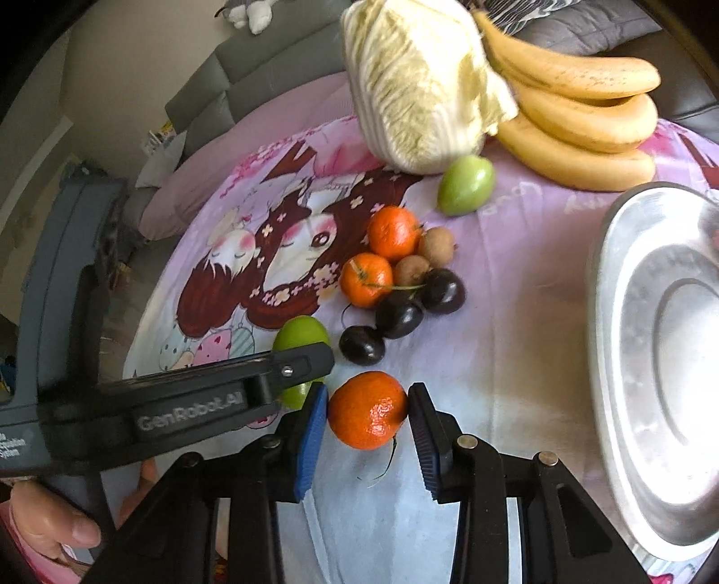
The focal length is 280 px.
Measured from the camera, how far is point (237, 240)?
0.991 ft

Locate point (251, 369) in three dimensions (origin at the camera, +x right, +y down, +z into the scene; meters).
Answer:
(-0.035, 0.016, 0.080)

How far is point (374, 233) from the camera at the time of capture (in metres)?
0.182

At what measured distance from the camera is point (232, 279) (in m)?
0.286

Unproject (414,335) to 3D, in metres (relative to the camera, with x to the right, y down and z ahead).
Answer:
(0.031, 0.011, 0.168)

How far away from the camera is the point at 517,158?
0.602 ft

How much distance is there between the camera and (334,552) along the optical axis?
0.404 ft

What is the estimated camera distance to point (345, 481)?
5.66 inches

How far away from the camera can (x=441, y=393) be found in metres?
0.144

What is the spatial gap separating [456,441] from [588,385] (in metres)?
0.093

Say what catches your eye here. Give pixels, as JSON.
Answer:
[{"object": "steel plate", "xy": [629, 360]}]

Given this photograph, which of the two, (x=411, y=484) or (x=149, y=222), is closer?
(x=411, y=484)

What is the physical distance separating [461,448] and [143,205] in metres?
1.999

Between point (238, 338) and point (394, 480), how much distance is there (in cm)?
18.5

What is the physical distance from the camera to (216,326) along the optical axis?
0.861 feet

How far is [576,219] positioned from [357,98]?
18.3 centimetres

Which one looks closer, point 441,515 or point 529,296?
point 441,515

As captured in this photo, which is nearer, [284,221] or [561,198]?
[561,198]
